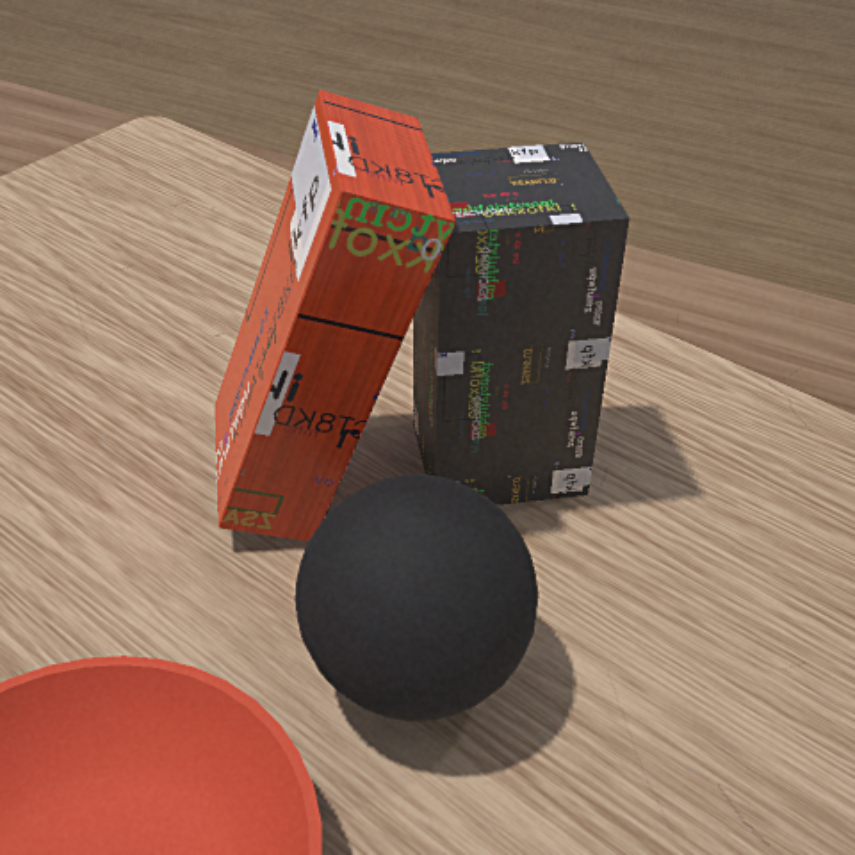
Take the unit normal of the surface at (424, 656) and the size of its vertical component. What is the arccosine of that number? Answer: 65 deg
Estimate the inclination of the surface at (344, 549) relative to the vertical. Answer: 53 deg
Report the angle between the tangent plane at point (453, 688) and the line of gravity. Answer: 2 deg
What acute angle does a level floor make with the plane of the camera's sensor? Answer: 49 deg
